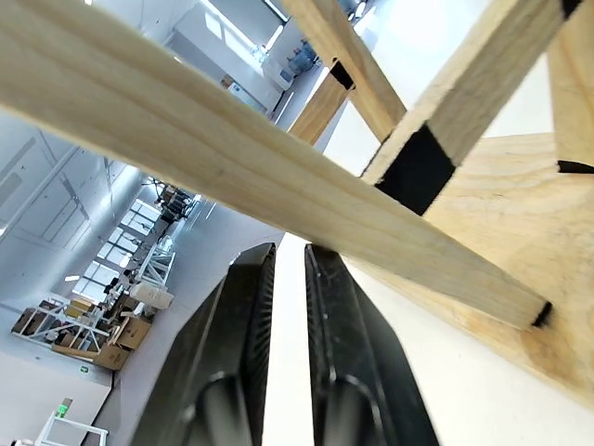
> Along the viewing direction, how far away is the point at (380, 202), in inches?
The depth is 2.8 inches.
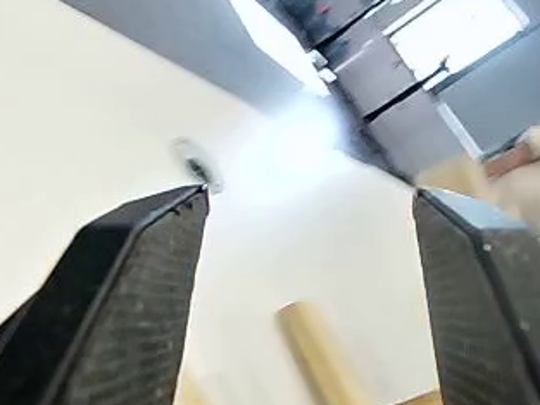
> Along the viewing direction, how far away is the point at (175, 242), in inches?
The depth is 3.4 inches.
